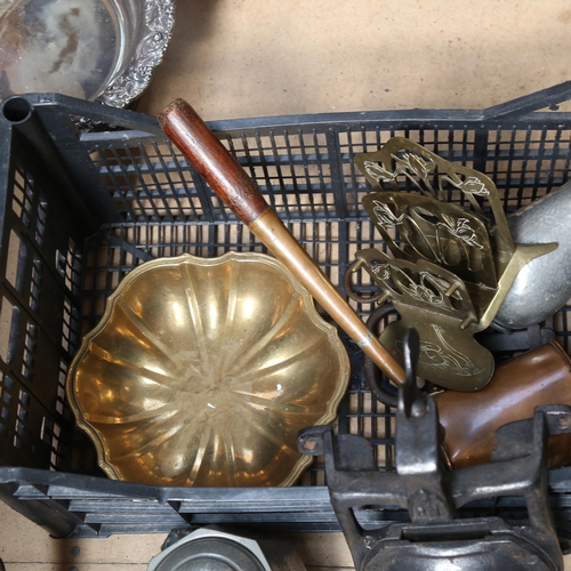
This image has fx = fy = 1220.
1. I need the width of the brass dish fluted rim at 207,263.
A) 0.139 meters
B) 0.223 meters
B) 0.223 meters
2. How far from the camera would you say the brass dish fluted rim at 207,263 is?
A) 2.097 meters
B) 1.062 meters
B) 1.062 meters
3. Before I do anything, I need to know how wide the metal bowl at 207,374 is.
A) 0.239 meters
B) 0.441 meters
C) 0.130 meters
D) 0.814 meters
A) 0.239 meters
4. If you stretched a string from the brass dish fluted rim at 207,263 straight to the metal bowl at 207,374, how long would it be?
A) 0.097 meters
B) 0.047 meters
A) 0.097 meters
